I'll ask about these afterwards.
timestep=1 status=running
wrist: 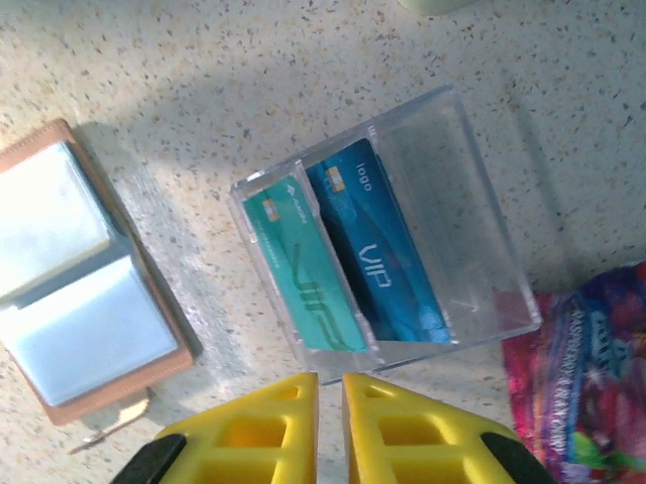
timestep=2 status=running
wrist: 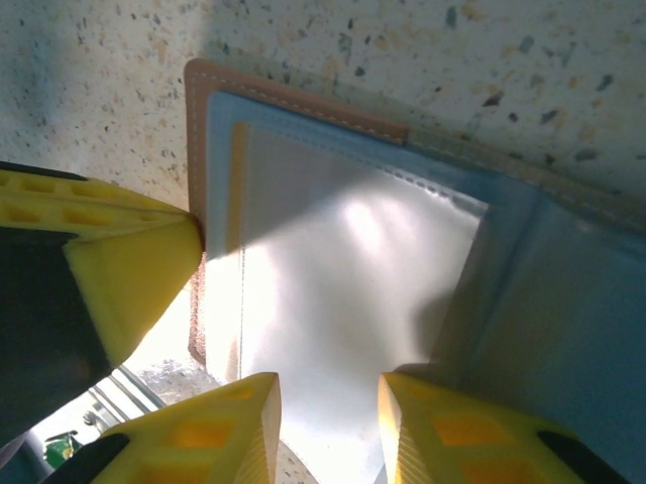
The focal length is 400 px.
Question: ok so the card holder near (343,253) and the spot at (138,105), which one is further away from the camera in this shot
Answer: spot at (138,105)

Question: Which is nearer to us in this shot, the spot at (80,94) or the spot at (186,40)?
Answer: spot at (186,40)

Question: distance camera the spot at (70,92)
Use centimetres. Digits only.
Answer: 14

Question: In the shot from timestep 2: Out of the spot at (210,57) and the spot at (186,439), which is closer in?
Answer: spot at (186,439)

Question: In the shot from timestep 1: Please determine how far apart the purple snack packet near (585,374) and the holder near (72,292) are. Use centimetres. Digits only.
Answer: 27

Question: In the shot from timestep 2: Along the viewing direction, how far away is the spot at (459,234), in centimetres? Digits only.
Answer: 7

